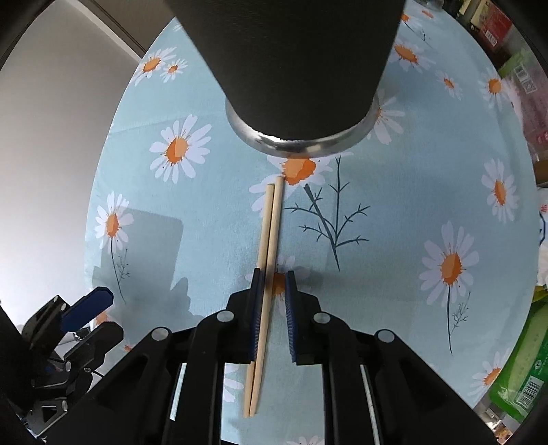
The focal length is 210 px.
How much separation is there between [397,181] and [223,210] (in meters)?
0.122

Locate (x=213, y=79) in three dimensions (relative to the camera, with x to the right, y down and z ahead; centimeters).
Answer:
(-5.4, -13.6, 15.3)

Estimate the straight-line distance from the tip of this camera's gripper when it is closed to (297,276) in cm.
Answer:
1.6

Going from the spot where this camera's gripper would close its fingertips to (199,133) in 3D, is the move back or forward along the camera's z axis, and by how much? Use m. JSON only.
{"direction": "forward", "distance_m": 0.021}

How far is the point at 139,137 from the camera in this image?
163 millimetres

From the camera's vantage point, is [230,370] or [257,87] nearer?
[257,87]

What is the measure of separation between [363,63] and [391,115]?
3.27 inches

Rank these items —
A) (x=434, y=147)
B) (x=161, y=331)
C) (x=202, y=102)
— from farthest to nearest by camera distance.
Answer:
(x=202, y=102), (x=434, y=147), (x=161, y=331)

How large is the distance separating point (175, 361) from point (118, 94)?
32.8cm

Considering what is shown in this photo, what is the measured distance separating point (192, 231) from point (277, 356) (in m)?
0.109

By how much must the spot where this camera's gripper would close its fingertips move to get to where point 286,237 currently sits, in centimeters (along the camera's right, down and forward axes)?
(0.8, -3.0, 0.4)

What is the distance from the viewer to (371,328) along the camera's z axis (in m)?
0.119

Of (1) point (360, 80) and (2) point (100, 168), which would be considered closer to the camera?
(1) point (360, 80)

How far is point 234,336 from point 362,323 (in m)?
0.092

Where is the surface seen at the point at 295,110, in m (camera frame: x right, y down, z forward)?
(0.012, -0.059, 0.094)

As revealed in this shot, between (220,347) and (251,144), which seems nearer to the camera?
(220,347)

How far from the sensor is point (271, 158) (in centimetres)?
13.9

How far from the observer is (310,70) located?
6.5 cm

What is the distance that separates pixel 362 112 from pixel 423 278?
11.8 cm

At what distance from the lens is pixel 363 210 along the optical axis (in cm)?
12.6

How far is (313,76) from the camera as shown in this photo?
6.8 centimetres

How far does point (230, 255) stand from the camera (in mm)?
139

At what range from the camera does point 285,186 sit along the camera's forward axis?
0.445ft

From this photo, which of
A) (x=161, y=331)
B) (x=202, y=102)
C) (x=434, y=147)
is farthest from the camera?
(x=202, y=102)

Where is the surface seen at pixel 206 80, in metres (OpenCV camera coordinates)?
(-0.061, -0.136, 0.154)

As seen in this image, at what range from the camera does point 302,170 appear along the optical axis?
0.441 feet

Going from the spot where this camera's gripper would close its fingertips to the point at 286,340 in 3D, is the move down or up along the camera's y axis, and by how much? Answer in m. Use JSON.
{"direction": "down", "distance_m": 0.040}
